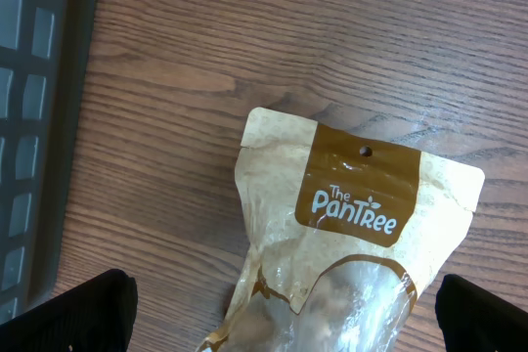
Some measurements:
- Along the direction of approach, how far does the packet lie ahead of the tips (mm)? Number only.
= 87
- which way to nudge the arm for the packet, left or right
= right
